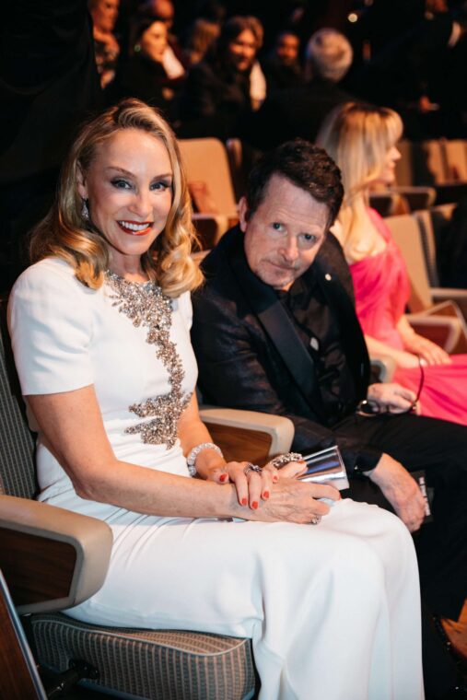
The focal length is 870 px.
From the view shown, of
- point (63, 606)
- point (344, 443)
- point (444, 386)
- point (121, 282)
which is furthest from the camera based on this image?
point (444, 386)

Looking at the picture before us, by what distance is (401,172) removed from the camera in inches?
252

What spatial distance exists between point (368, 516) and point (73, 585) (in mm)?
596

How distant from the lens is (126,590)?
1600 mm

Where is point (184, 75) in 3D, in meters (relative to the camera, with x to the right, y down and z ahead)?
(-0.34, -1.90, 6.00)

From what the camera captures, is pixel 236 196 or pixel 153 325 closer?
pixel 153 325

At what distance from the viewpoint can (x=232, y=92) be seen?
225 inches

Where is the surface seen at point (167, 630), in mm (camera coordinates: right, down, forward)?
(-121, 513, 1589)

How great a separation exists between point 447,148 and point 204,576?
5943 mm

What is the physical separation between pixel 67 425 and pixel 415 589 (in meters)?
0.75

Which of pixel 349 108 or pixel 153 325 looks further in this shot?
pixel 349 108

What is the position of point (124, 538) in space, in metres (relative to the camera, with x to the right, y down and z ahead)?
(-0.21, 0.36, 1.68)

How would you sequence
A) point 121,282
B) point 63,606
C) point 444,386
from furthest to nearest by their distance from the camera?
point 444,386, point 121,282, point 63,606

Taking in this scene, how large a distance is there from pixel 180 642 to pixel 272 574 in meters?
0.20

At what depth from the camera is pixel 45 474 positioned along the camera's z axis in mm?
1769

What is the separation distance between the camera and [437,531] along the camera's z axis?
7.50 feet

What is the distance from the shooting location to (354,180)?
118 inches

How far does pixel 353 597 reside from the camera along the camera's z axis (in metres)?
1.53

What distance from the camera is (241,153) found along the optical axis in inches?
207

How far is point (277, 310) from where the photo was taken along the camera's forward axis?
2.21 m

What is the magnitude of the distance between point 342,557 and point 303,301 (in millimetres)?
977

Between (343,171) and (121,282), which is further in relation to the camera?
(343,171)

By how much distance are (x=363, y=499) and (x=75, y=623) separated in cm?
81
